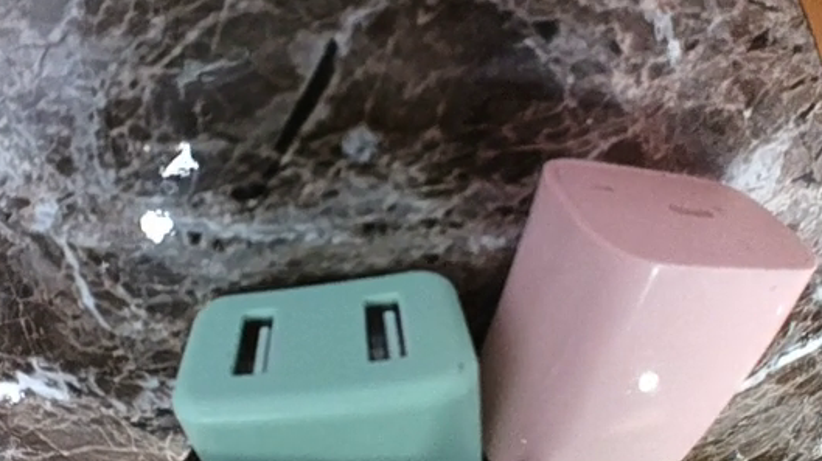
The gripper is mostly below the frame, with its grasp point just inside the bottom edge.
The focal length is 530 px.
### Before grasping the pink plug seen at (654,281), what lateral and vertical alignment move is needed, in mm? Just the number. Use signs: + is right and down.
32, -54

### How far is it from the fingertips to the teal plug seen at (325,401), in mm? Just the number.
42

